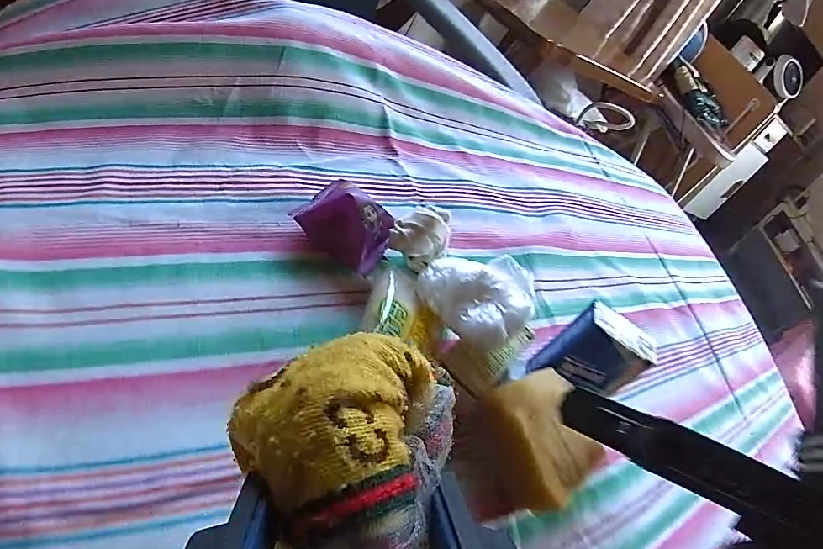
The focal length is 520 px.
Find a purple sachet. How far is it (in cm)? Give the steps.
Location: (349, 225)
Endpoints: (312, 198), (383, 253)
Size in the image = √((383 - 312)² + (253 - 198)²) = 90 px
Physical size ≈ 5.2 cm
Distance from the camera = focal length · physical size / size in the image = 520 · 5.2 / 90 = 30.0 cm
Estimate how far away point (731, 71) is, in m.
1.392
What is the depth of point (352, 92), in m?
0.367
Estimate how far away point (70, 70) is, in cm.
27.7
